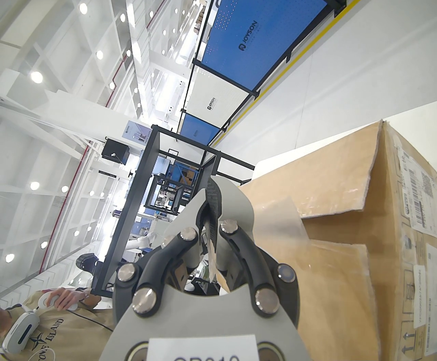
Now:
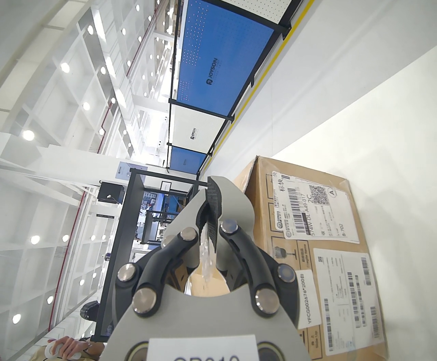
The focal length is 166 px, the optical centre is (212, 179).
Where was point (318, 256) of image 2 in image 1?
[428, 253]
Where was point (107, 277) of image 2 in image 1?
[114, 233]
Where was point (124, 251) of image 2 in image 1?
[132, 210]
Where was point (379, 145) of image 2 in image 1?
out of view
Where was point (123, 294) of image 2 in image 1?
on the gripper
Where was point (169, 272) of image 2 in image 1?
on the gripper
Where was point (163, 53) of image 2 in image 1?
[190, 9]
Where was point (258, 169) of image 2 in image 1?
[384, 136]
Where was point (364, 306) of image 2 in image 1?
out of view
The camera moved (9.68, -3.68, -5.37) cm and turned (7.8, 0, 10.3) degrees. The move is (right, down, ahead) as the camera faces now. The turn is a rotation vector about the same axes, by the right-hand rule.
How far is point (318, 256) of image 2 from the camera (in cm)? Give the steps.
Match in image 1: (428, 253)
Lens distortion: too large to triangulate
Depth ≈ 17.4 cm
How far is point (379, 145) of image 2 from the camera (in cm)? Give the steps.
Match in image 1: out of view, so can't triangulate
Depth ≈ 20.8 cm
